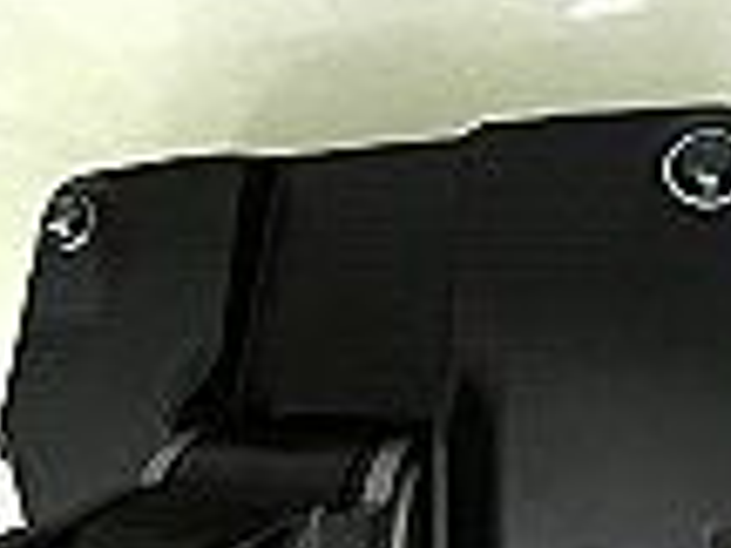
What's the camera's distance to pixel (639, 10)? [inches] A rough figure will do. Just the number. 28
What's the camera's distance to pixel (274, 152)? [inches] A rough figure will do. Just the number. 34
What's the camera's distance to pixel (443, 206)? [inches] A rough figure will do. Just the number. 19
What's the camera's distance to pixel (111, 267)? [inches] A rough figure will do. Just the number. 22
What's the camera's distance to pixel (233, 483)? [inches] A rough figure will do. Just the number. 15
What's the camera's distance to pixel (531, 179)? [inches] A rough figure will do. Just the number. 17
